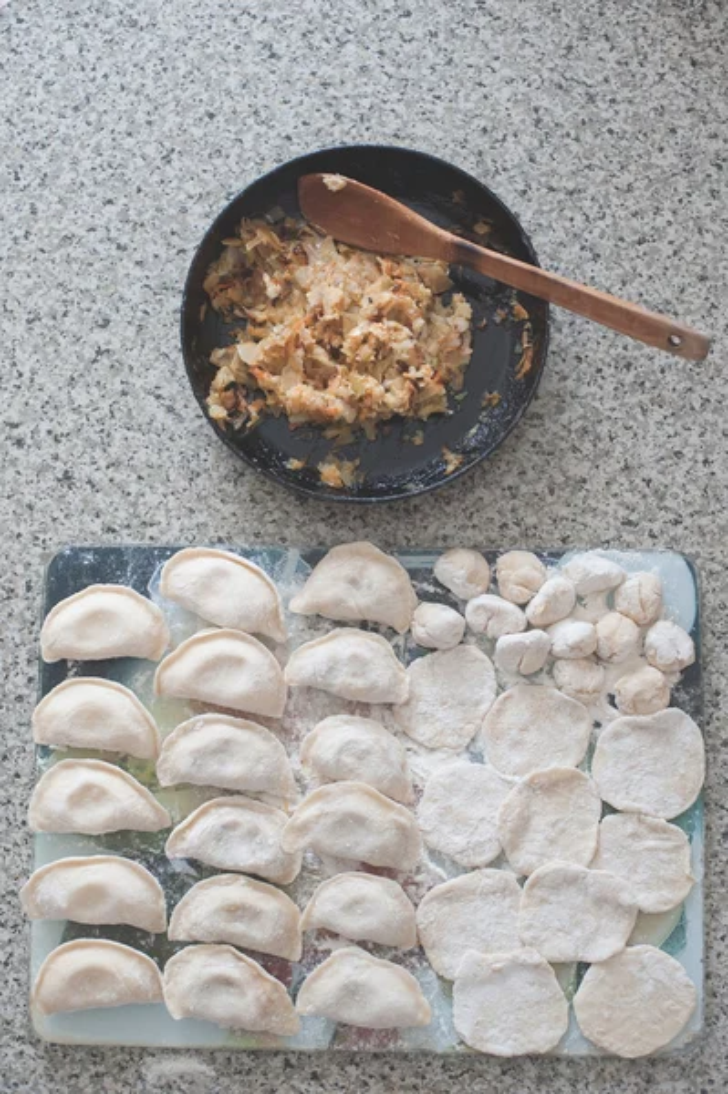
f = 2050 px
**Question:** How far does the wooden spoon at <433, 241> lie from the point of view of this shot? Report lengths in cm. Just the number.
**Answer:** 136.2

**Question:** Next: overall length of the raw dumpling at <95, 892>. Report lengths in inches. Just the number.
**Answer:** 3.7

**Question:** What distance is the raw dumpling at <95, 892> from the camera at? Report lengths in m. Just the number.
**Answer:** 1.371

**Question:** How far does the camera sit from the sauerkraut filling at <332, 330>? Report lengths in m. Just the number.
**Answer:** 1.369

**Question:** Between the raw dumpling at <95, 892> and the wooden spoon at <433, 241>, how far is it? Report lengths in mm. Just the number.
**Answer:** 490

